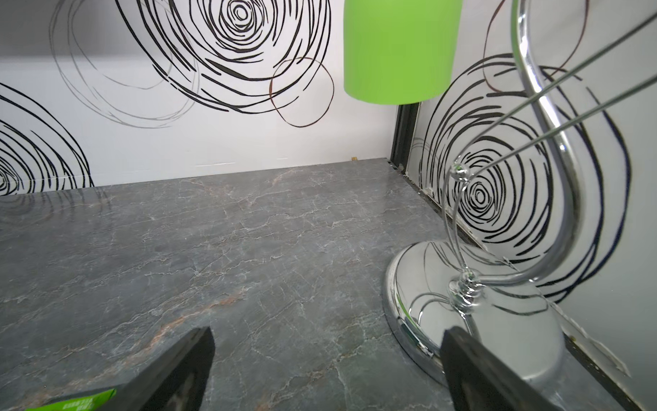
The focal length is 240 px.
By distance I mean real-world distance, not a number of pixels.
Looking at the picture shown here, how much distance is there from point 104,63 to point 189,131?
146 mm

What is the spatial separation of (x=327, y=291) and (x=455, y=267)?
0.453ft

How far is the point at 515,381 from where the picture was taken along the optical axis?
0.067 meters

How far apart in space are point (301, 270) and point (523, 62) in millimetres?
246

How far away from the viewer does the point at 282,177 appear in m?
0.445

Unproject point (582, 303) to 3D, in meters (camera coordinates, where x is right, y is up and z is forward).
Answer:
(0.261, -0.094, 0.250)

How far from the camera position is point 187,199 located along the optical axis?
0.385 metres

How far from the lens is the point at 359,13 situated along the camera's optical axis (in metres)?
0.160

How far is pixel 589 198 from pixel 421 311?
0.647 feet

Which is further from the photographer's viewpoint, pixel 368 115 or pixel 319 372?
pixel 368 115

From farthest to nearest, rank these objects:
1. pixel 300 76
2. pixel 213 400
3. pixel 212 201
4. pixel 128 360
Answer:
pixel 300 76, pixel 212 201, pixel 128 360, pixel 213 400

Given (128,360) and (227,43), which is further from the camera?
(227,43)

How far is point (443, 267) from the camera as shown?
26.0 cm

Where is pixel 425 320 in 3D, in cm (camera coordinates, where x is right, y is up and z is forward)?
(8.5, -9.3, 21.4)

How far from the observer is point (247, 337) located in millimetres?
215

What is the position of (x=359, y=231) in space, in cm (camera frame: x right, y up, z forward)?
(4.2, -3.3, 32.8)

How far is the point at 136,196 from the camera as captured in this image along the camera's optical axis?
391 millimetres

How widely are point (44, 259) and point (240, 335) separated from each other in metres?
0.270

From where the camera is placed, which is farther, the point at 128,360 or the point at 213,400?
the point at 128,360

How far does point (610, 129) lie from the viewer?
21.6 cm

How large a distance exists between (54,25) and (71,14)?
3.0 cm

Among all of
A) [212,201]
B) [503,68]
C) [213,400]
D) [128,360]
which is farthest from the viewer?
[212,201]

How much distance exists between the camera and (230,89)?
0.434 m
